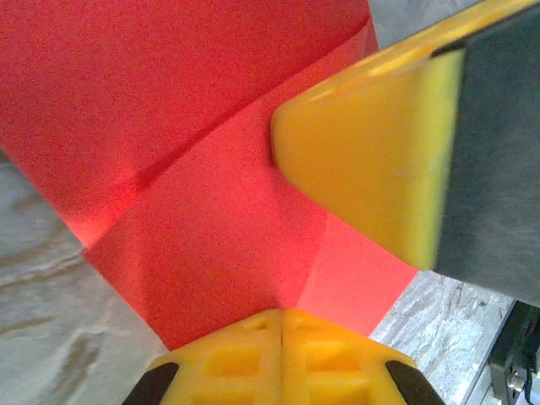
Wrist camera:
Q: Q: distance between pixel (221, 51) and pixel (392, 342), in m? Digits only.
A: 0.130
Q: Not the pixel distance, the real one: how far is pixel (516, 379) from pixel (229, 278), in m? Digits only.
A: 0.277
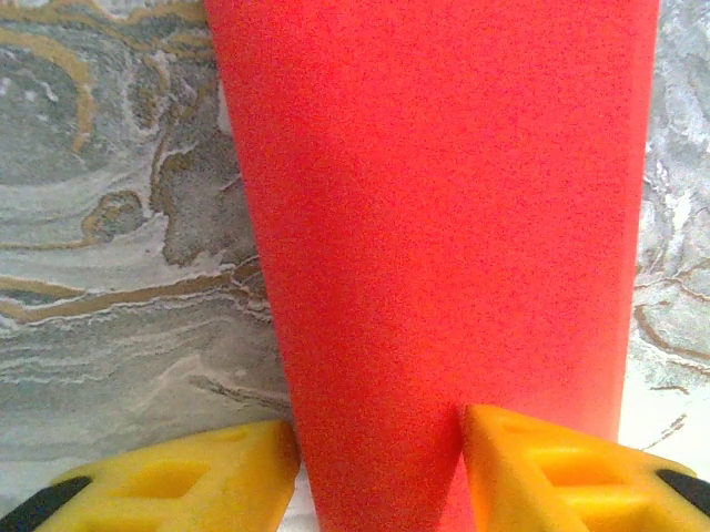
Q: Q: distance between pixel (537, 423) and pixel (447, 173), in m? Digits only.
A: 0.048
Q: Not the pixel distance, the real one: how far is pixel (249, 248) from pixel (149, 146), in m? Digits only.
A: 0.023
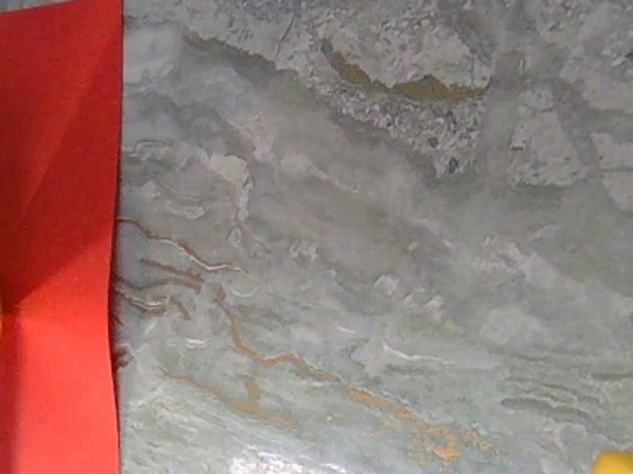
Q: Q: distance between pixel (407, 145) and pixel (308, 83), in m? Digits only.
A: 0.030
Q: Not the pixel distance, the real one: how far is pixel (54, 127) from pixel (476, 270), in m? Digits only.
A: 0.134
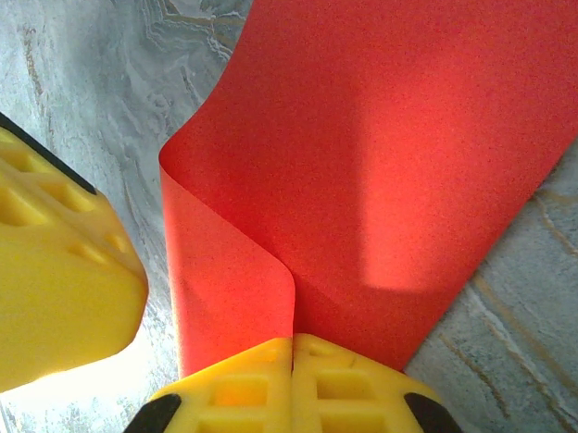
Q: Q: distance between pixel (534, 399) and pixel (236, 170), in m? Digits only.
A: 0.093
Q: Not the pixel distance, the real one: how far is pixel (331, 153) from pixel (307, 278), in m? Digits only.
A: 0.034
